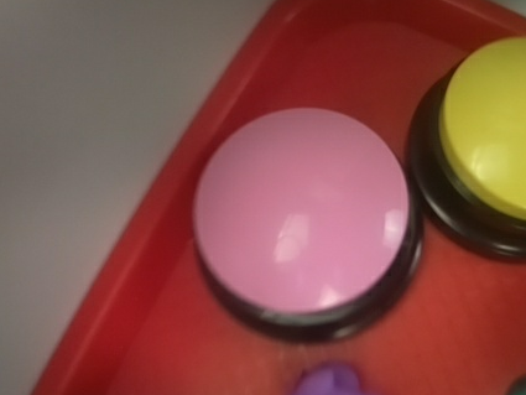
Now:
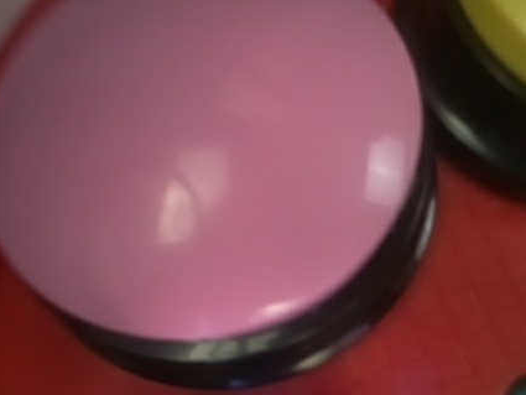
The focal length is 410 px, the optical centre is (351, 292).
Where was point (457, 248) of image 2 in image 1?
[434, 277]
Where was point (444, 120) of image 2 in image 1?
[430, 203]
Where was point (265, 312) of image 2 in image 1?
[325, 299]
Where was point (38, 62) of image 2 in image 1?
[222, 166]
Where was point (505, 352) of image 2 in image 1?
[457, 341]
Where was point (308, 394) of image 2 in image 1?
[339, 352]
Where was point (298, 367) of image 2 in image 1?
[336, 333]
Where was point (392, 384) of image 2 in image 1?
[387, 352]
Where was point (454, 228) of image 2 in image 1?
[434, 265]
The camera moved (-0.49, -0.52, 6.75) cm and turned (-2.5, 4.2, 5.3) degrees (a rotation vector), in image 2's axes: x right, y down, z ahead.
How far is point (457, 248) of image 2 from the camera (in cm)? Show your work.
Match in image 1: (434, 277)
Lens distortion: small
With the camera's turn undone = (434, 277) rotated by (2.5, -4.2, -5.3) degrees = (401, 253)
Parallax in x = 401 - 457 = -56 px
Pixels from centre = 401 - 351 = 50 px
Depth = (focal length * move right - pixels from centre * move ahead) / parallax = (410 * (-0.49) - 50 * 6.75) / (-56) = (-200.9 - 337.5) / (-56) = -538.4 / (-56) = 9.6 cm
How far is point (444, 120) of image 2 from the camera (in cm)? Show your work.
Match in image 1: (430, 203)
Lens distortion: small
With the camera's turn undone = (430, 203) rotated by (2.5, -4.2, -5.3) degrees = (391, 180)
Parallax in y = 180 - 120 = 60 px
Pixels from centre = 180 - 292 = -112 px
Depth = (focal length * move down - pixels from centre * move ahead) / parallax = (410 * (-0.52) - (-112) * 6.75) / 60 = (-213.2 - (-756)) / 60 = 542.8 / 60 = 9.0 cm
